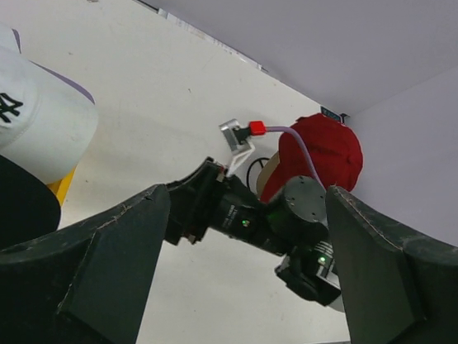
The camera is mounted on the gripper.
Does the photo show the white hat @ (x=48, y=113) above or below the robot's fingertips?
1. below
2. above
2
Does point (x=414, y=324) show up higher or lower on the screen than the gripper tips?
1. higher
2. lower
2
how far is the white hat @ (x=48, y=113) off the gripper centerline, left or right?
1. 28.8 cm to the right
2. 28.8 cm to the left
2
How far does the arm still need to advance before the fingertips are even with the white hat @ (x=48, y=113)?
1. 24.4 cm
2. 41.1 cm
1
